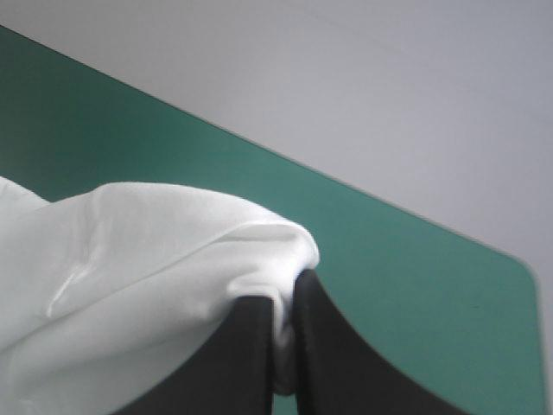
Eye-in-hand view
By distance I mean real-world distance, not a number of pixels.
- dist point (175, 165) to point (451, 245)? No need to be exact. Spell it out.
- four hundred two millimetres
- How far is point (175, 165) from where the picture was taken? No need to be exact. Spell it out.
- five hundred sixty-four millimetres
- Order point (172, 23) and point (362, 359) by distance to the camera: which is closest?
- point (362, 359)
